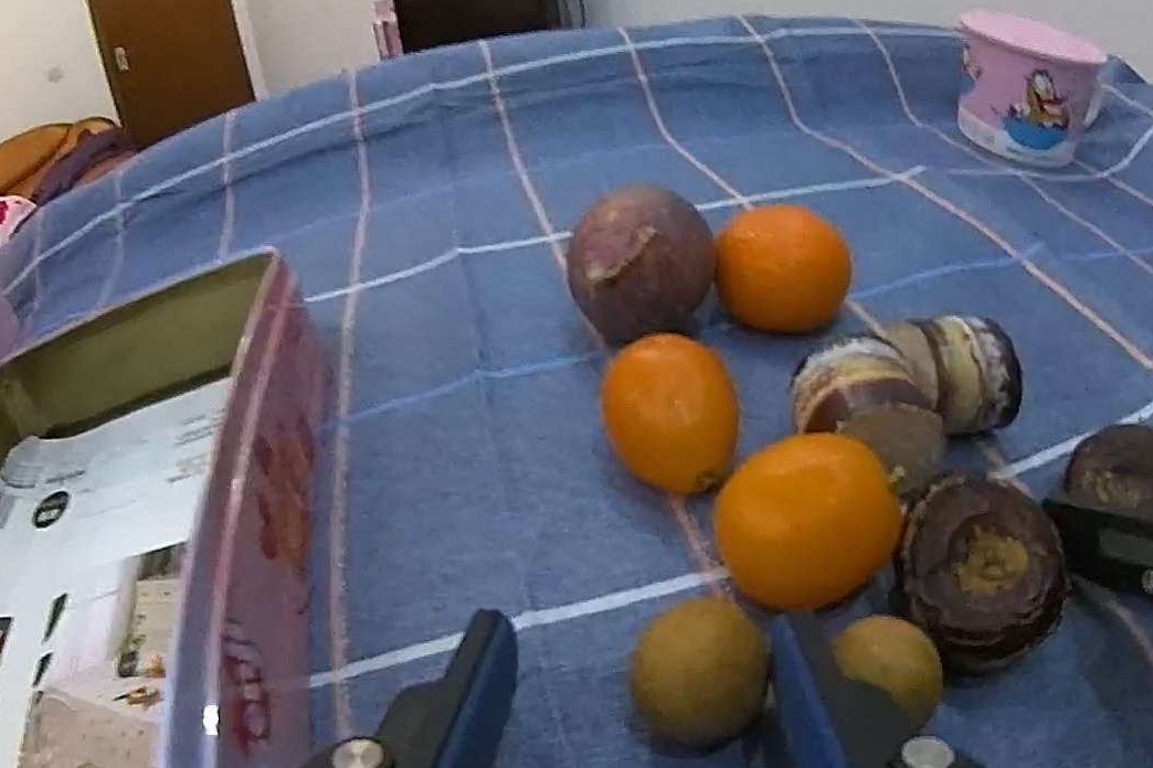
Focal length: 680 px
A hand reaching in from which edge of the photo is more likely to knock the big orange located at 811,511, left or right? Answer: right
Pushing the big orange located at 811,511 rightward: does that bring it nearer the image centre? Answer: no
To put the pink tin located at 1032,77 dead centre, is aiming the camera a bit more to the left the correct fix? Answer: no
